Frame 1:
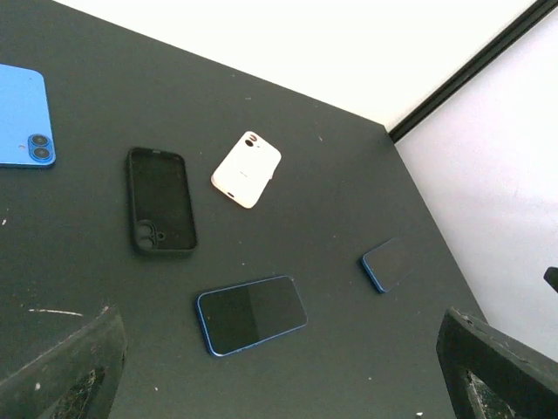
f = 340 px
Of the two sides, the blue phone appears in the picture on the left.
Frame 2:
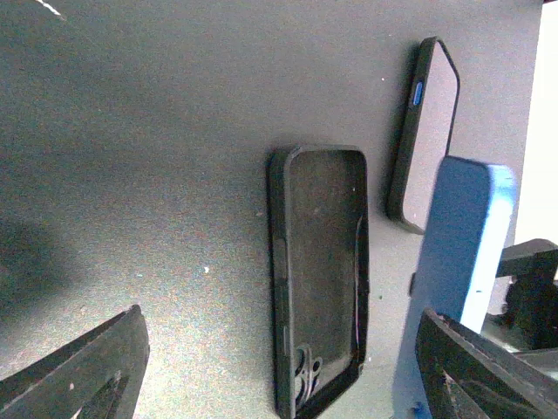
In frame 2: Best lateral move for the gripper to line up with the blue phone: right.
